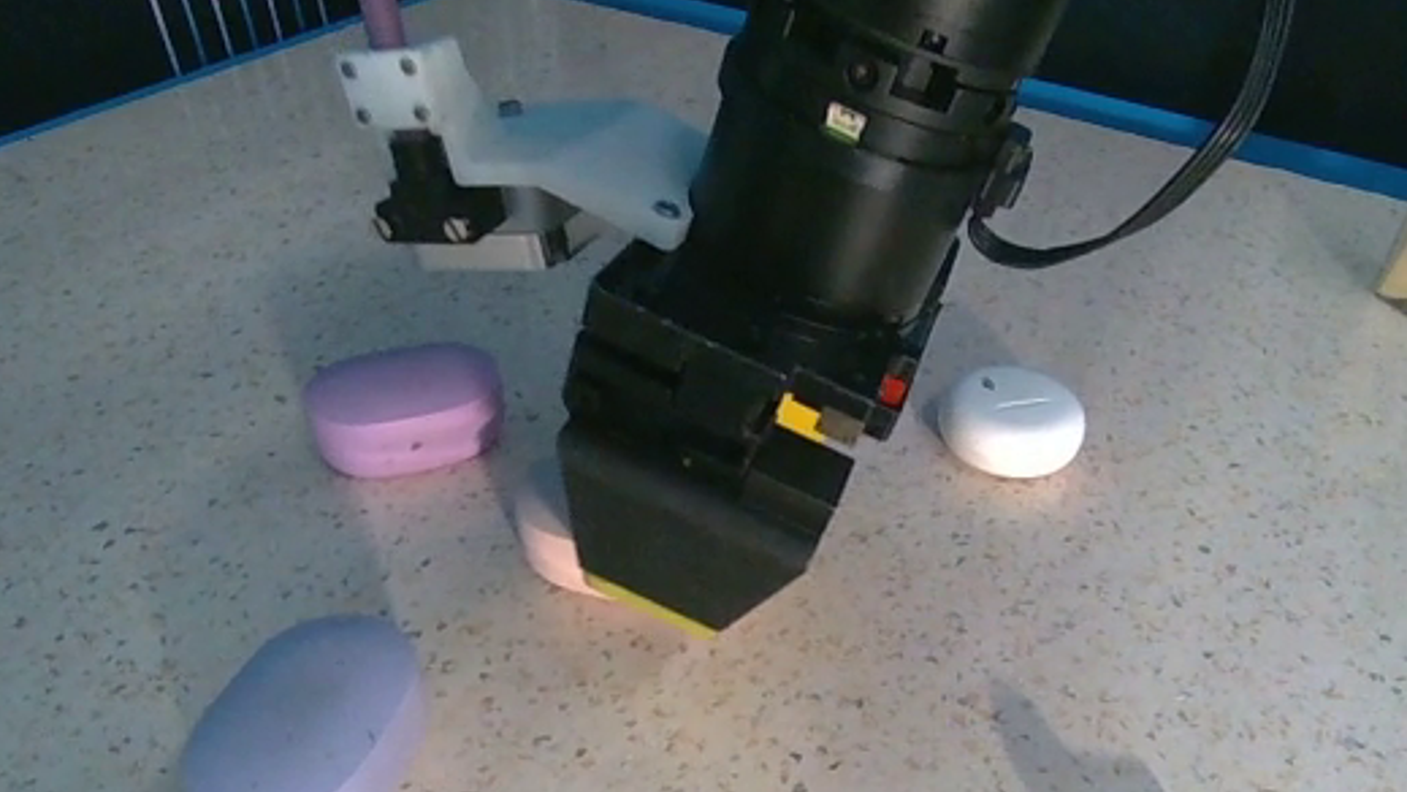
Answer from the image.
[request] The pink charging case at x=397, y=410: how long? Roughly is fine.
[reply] The physical length of the pink charging case at x=397, y=410 comes to roughly 56 mm.
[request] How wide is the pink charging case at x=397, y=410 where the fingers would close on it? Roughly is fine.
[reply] The pink charging case at x=397, y=410 measures 40 mm across.
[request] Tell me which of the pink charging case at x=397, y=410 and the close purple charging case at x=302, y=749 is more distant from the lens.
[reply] In this photo, of the pink charging case at x=397, y=410 and the close purple charging case at x=302, y=749, the more distant one is the pink charging case.
